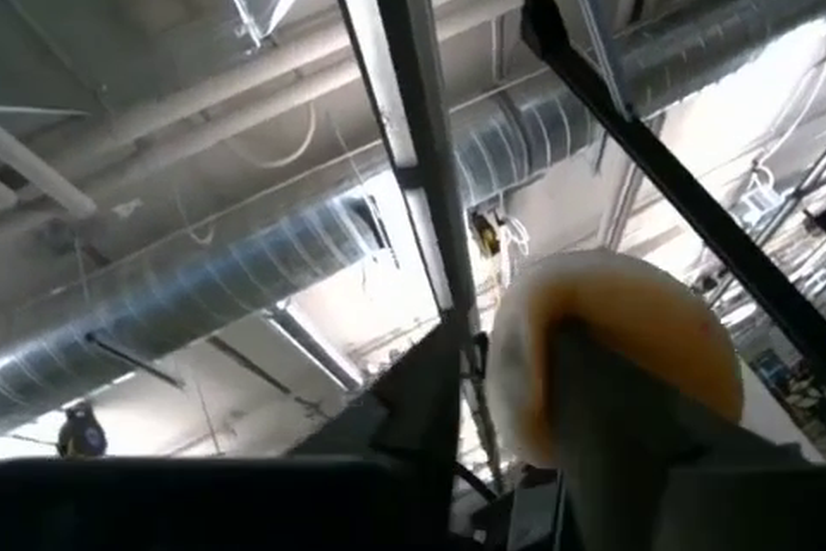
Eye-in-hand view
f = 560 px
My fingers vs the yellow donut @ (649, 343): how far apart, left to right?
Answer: From here, 2.5 centimeters right.
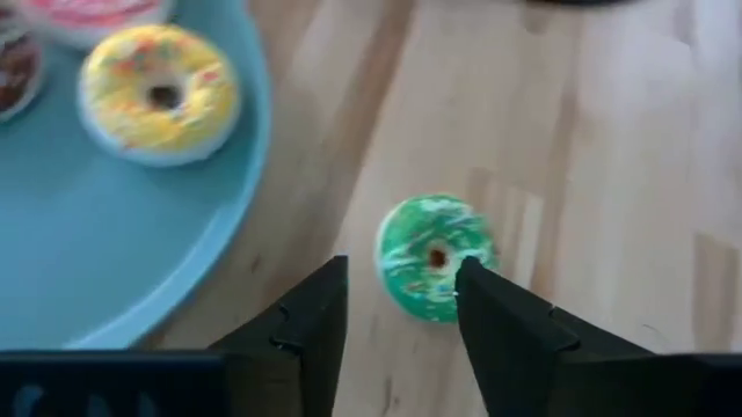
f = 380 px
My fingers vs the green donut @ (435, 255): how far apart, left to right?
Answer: From here, 1.2 centimeters right.
